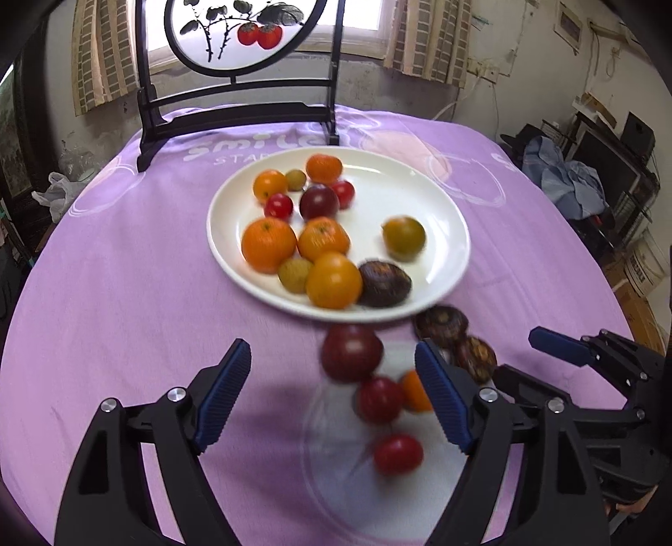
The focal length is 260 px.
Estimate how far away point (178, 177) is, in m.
0.298
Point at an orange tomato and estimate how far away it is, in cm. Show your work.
Location: (333, 280)
Edge pixels: (328, 309), (342, 254)
Apparent size = √((342 - 328)² + (309 - 254)²) = 57 px
Real size ≈ 3.7 cm
Distance = focal length × real size / apparent size = 260 × 3.7 / 57 = 16.9 cm
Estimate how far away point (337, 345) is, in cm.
15.1
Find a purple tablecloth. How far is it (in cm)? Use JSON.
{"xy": [125, 294], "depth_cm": 18.6}
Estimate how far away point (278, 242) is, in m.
0.191
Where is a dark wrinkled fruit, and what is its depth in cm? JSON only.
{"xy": [384, 283], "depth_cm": 18.1}
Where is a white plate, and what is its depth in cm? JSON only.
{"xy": [444, 219], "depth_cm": 25.9}
